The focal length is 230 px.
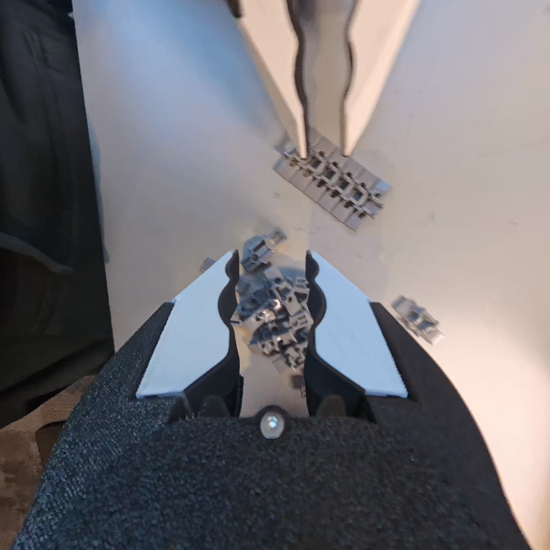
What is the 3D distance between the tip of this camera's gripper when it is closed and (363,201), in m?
0.073

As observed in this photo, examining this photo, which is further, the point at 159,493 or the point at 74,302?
the point at 74,302

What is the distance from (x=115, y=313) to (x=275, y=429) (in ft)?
0.635

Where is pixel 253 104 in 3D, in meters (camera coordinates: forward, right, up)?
(0.164, -0.015, 0.122)

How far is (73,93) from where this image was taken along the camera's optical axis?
0.171 metres

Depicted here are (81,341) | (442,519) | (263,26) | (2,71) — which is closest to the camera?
(442,519)

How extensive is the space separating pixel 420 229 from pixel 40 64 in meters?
0.285

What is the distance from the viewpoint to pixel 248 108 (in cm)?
16.5

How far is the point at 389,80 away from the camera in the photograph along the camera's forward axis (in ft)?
0.507

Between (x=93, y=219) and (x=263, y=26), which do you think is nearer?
(x=263, y=26)

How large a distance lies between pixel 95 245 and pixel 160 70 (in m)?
0.139

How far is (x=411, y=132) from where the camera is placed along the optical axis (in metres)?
0.156

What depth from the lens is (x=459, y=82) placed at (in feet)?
0.494

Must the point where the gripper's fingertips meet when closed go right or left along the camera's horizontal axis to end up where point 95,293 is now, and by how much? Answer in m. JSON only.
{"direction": "left", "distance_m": 0.145}

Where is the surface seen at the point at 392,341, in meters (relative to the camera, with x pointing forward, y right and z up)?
(0.076, 0.039, -0.022)

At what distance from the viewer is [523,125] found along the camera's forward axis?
14.9 cm

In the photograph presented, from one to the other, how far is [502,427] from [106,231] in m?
0.340

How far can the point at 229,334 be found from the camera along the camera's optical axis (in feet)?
0.258

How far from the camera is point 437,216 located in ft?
0.528

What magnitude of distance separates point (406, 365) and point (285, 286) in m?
0.108

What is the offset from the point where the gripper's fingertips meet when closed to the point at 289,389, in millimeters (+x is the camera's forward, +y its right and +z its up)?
(33, 11, -107)

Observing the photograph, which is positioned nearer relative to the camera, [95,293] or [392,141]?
[392,141]

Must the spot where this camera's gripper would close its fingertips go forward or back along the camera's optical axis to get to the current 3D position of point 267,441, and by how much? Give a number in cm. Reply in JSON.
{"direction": "back", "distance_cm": 10.3}

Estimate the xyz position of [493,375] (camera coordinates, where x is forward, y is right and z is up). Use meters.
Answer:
(0.169, 0.160, -0.073)

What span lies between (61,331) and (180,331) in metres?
0.165

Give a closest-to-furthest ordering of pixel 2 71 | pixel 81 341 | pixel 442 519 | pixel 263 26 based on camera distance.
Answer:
pixel 442 519
pixel 263 26
pixel 2 71
pixel 81 341

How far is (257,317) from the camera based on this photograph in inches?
6.76
